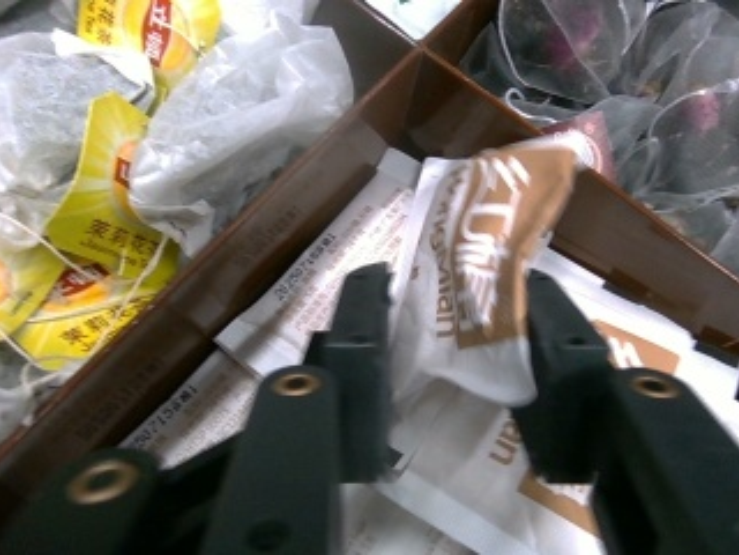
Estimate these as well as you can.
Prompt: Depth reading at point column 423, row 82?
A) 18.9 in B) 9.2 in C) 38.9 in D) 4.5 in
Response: D) 4.5 in

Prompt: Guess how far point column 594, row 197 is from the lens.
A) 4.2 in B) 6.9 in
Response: A) 4.2 in

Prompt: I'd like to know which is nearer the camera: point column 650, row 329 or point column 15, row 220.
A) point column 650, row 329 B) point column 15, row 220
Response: B) point column 15, row 220

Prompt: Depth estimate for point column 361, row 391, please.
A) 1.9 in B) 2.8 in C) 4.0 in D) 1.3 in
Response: B) 2.8 in

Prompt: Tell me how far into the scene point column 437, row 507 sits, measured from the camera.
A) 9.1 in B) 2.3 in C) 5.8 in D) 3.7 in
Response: D) 3.7 in

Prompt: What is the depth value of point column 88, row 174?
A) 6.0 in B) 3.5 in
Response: B) 3.5 in

